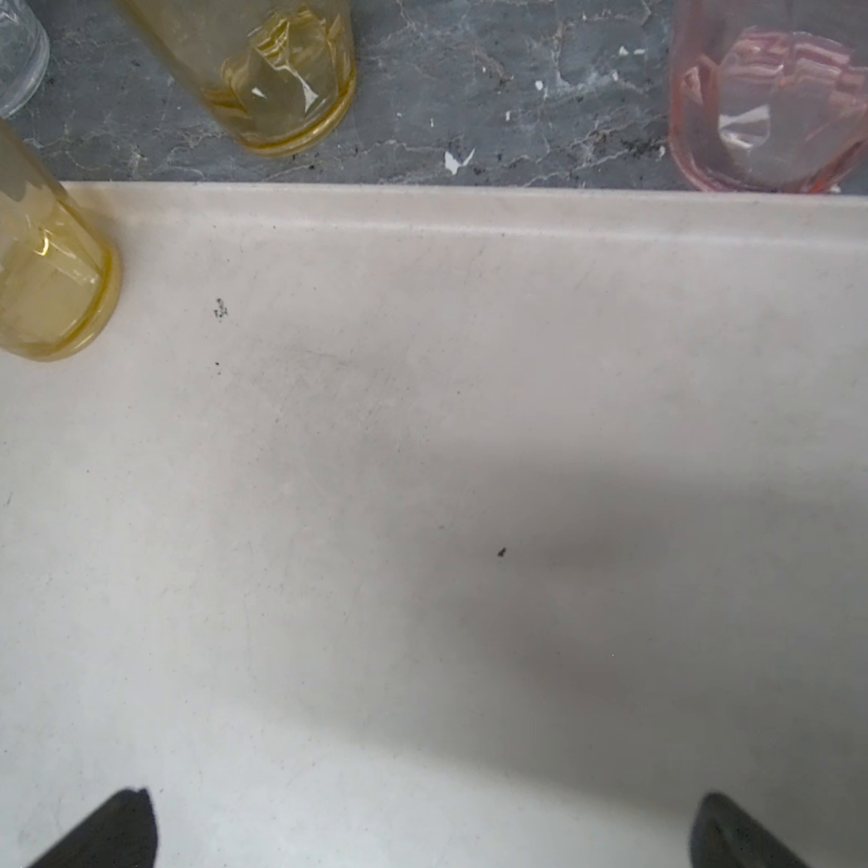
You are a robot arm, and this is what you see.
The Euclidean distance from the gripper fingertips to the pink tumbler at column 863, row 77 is 0.179 m.
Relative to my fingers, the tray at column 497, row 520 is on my right.
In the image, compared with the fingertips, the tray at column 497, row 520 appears higher.
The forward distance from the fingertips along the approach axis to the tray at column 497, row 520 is 0.097 m.
